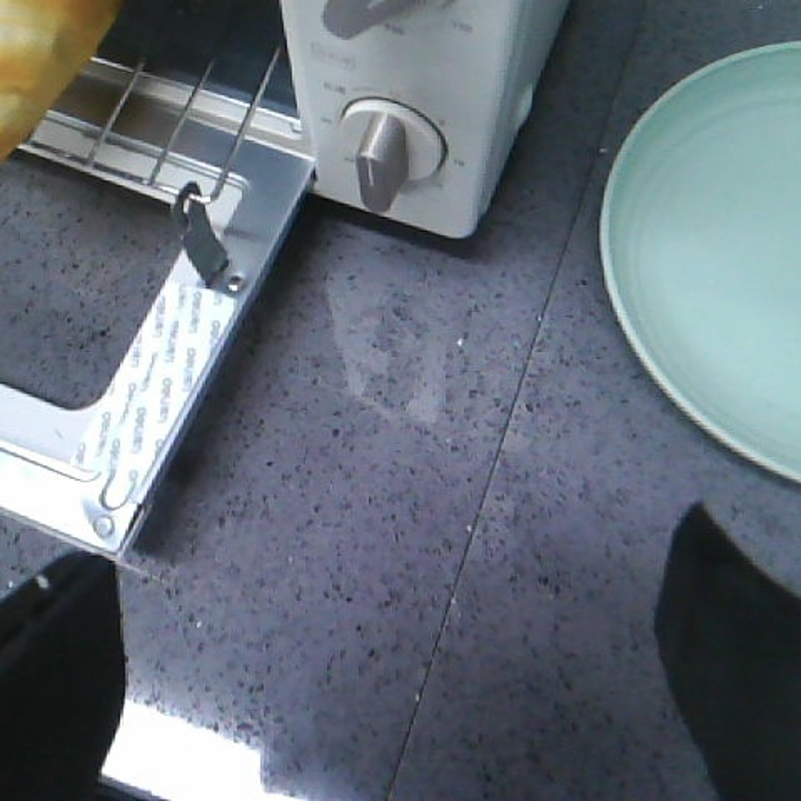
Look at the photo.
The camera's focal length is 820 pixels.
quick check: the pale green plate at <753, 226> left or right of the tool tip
Easy: right.

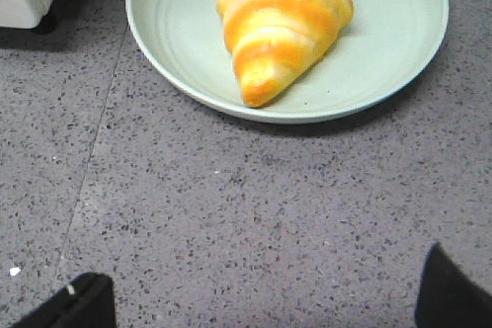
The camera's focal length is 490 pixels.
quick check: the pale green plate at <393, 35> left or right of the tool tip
Easy: right.

